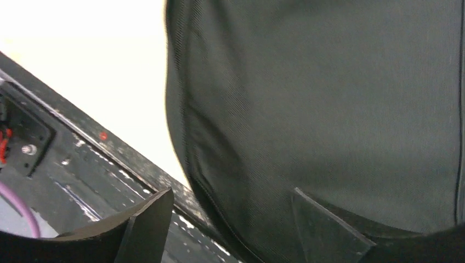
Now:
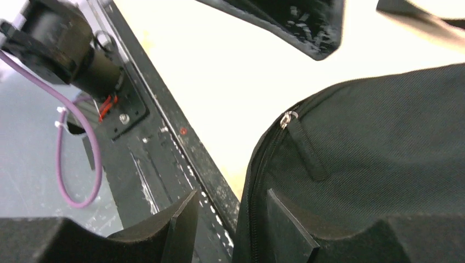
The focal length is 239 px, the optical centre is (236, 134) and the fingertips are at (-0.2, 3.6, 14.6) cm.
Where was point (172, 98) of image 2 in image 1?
[74, 106]
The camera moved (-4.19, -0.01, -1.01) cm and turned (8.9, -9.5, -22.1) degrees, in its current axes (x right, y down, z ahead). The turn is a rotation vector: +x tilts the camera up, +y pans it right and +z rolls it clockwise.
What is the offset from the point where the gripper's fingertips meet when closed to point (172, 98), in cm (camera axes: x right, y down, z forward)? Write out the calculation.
Match in image 1: (74, 106)
Lens distortion: small
Corrected for the turn = (74, 106) rotated by (-8.9, 9.5, 22.1) degrees = (141, 98)
Disparity in x = 141 - 172 = -31 px
Pixels from centre = 141 - 236 = -95 px
Depth = (focal length · move right - pixels from centre · move ahead) / disparity = (239 · (-4.19) - (-95) · (-1.01)) / (-31) = (-1001.41 - 95.95) / (-31) = -1097.36 / (-31) = 35.4 cm
Right of the camera = (x - centre x) · depth / focal length = (172 - 236) · 35.4 / 239 = -9.5 cm
Down from the camera = (y - centre y) · depth / focal length = (98 - 134) · 35.4 / 239 = -5.3 cm
From the fingertips = (right, down, depth) - fingertips = (-9.5, -5.3, 35.4) - (-0.2, 3.6, 14.6) = (-9.3, -8.9, 20.8) cm
Would the fingertips close on that exact spot? no
